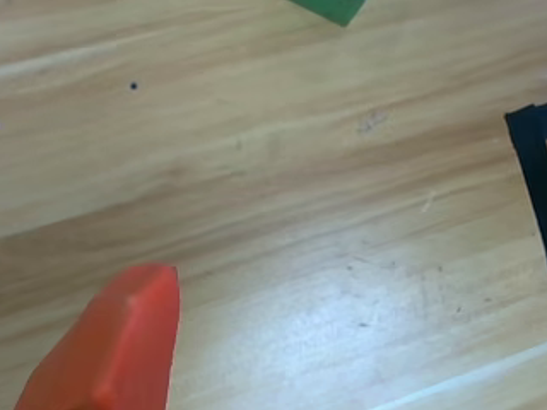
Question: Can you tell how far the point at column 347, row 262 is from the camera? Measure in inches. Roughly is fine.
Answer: It's about 14 in away.

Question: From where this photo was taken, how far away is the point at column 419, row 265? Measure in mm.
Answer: Maybe 356 mm.

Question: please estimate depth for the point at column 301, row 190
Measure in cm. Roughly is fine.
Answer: I'd say 35 cm.

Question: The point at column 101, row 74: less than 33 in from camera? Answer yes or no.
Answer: Yes.

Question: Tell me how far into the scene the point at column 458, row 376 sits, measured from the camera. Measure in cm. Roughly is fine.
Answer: Depth: 35 cm.

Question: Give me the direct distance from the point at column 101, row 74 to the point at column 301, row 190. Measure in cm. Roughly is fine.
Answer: The distance is about 11 cm.

